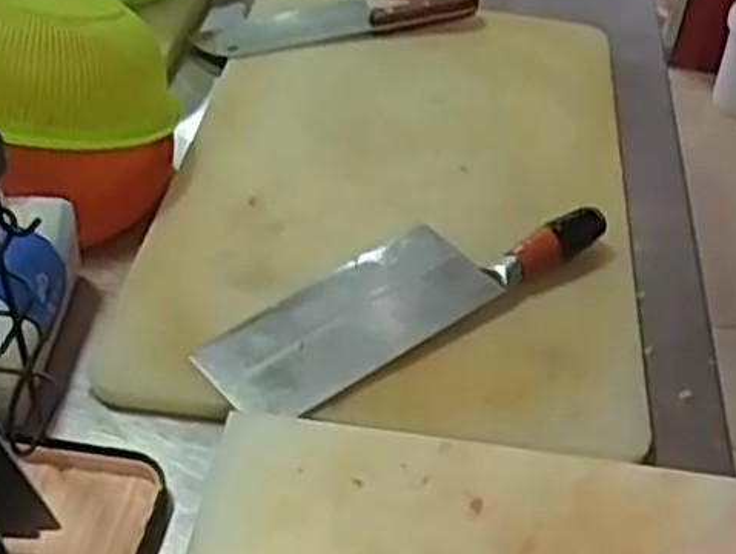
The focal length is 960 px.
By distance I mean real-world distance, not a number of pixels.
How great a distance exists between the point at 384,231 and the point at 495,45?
0.834 ft

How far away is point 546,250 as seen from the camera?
0.662 meters

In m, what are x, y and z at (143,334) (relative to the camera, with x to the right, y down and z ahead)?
(-0.142, 0.037, 0.612)

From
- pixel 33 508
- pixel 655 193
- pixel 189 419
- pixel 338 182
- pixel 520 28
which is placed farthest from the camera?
pixel 520 28

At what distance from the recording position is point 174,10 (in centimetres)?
85.7

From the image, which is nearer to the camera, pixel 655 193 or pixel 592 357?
pixel 592 357

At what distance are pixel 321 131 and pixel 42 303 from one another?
27.0 cm

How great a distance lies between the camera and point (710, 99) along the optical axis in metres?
2.055

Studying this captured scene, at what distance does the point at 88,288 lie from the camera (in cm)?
65.6

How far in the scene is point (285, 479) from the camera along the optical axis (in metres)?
0.512

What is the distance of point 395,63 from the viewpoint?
82.3cm

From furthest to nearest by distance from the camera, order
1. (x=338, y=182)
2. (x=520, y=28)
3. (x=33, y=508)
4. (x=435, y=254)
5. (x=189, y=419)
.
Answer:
(x=520, y=28) > (x=338, y=182) > (x=435, y=254) > (x=189, y=419) > (x=33, y=508)

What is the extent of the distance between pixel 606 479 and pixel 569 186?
0.297m

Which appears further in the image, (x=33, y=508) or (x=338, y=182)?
(x=338, y=182)

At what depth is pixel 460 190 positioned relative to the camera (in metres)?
0.761

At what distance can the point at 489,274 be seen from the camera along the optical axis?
2.139 feet

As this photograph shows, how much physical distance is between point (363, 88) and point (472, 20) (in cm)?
15.0

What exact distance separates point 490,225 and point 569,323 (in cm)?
13.6

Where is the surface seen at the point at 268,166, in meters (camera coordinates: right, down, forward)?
(-0.074, -0.081, 0.719)

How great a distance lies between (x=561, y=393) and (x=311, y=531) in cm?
20.4

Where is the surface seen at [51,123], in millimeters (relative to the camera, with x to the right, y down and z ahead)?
(-207, -100, 640)

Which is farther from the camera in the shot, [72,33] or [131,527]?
[72,33]

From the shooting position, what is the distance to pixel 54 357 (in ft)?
2.107
